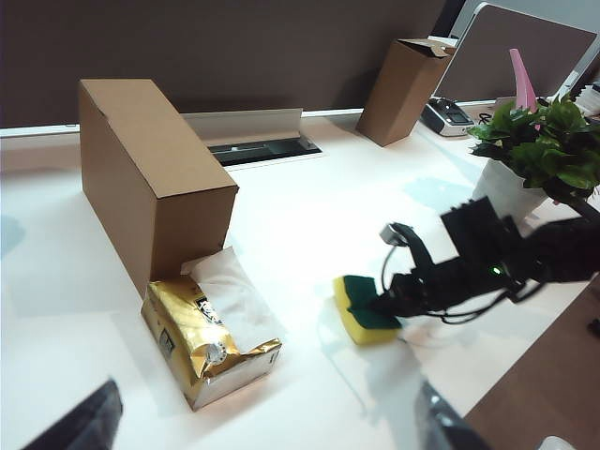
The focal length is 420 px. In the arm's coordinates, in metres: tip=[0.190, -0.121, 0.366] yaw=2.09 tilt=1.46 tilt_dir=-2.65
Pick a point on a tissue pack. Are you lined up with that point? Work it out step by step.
Tissue pack: at (211, 341)
Where the gripper would land if it went straight down: below the picture
Offset right in the picture ≈ -0.020 m
Offset up in the picture ≈ 0.228 m
Picture right, in the arm's axes = (cos(yaw), sin(yaw)) = (cos(2.09), sin(2.09)) = (-0.496, 0.868)
Picture up, in the arm's axes = (-sin(yaw), cos(yaw)) = (-0.868, -0.496)
Move = offset right × picture right + offset up × picture up = -0.020 × (-0.496, 0.868) + 0.228 × (-0.868, -0.496) = (-0.188, -0.130) m
Target = tip + move = (0.190, -0.121) + (-0.188, -0.130) = (0.002, -0.251) m
Length of the move = √((-0.188)² + (-0.130)²) = 0.229 m
Lined up (within 0.02 m)? 0.229 ≥ 0.02, so no
